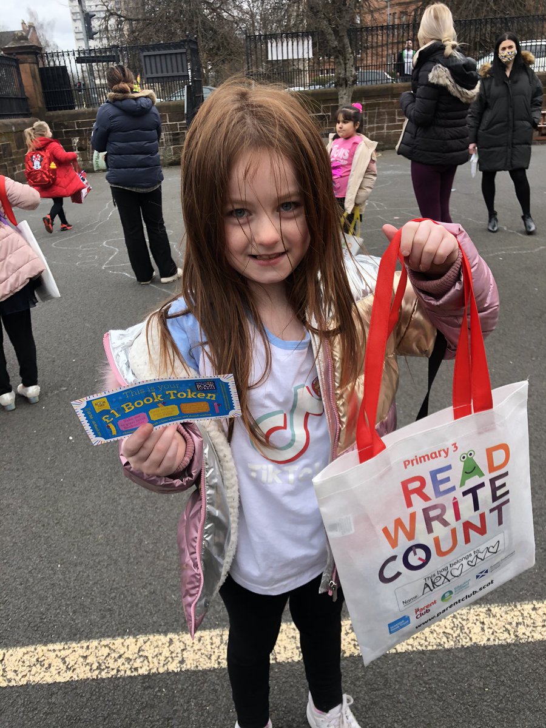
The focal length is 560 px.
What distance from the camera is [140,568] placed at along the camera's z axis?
7.55 feet

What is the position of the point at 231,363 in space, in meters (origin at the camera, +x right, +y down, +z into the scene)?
(-0.09, 0.00, 1.15)

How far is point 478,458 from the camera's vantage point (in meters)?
1.07

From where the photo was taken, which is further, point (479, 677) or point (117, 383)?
point (479, 677)

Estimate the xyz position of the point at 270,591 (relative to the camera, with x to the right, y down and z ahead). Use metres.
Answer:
(-0.01, 0.52, 1.29)

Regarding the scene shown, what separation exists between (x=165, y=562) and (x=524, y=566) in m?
1.53

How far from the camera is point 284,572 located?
1.27 metres

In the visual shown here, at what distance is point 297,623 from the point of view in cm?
151

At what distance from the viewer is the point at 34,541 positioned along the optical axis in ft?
8.19

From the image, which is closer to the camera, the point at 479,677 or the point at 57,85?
the point at 479,677

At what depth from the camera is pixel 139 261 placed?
217 inches

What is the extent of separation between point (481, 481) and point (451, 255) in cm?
44

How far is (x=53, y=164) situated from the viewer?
747 cm

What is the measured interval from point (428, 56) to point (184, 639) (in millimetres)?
4721

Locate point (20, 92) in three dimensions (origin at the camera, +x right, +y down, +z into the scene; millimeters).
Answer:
(-5956, -6414, 13188)

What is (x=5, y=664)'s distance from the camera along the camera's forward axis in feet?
6.41

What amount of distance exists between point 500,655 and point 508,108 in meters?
5.50

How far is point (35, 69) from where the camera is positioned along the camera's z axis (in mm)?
13562

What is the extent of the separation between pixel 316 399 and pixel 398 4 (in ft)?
115

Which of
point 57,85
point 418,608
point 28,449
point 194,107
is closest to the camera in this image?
point 418,608

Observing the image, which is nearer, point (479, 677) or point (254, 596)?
point (254, 596)

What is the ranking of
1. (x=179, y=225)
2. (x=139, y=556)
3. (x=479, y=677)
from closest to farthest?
(x=479, y=677)
(x=139, y=556)
(x=179, y=225)

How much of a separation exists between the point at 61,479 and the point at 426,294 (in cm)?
238
